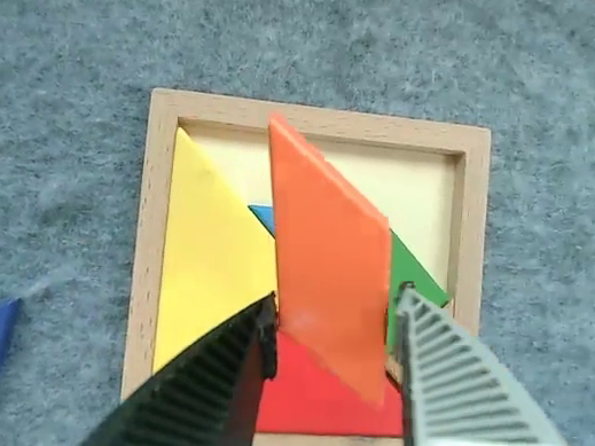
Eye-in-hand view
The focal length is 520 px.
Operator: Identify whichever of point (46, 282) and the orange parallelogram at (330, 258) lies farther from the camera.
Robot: Point (46, 282).
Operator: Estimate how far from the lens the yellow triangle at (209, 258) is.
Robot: Approx. 0.172 metres.
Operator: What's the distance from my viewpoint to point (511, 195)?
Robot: Approx. 0.198 metres.
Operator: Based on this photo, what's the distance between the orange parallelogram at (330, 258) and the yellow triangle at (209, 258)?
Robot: Approx. 0.067 metres.
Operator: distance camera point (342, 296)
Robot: Approx. 0.119 metres.
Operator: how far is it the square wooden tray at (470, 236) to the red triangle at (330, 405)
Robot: Approx. 0.077 metres.
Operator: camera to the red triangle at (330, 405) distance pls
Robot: Approx. 0.173 metres.
